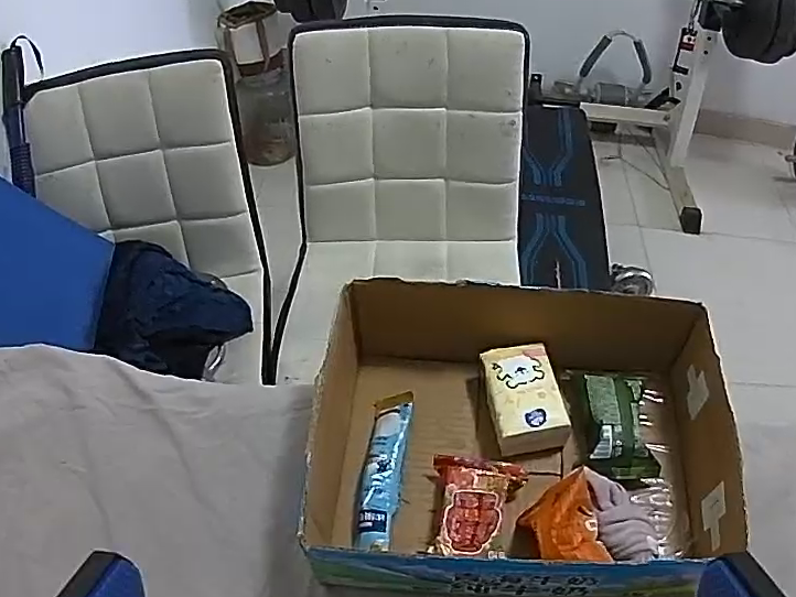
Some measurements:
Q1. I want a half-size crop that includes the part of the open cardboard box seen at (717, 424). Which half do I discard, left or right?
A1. left

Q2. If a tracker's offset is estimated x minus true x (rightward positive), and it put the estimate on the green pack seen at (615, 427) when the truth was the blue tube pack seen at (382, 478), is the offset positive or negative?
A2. positive

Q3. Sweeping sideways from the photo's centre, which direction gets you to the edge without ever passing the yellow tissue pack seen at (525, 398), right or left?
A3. left

